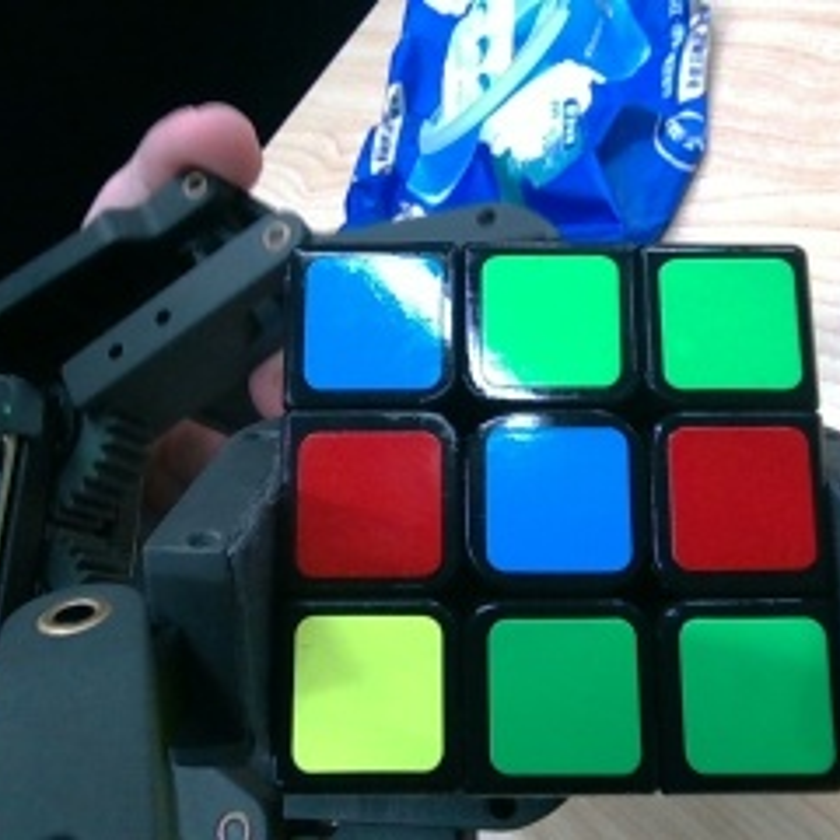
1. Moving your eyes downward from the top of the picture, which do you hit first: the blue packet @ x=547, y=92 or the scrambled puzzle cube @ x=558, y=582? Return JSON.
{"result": "the blue packet"}
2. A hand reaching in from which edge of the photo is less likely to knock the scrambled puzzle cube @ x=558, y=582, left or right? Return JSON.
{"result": "left"}
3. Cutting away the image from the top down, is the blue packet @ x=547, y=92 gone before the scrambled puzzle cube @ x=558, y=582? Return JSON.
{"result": "yes"}
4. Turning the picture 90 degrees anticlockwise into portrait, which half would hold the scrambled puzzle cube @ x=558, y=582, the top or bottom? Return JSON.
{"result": "top"}
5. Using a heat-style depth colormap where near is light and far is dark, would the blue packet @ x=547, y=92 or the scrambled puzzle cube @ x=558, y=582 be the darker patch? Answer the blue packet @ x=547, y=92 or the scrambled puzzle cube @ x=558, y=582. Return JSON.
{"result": "the blue packet"}
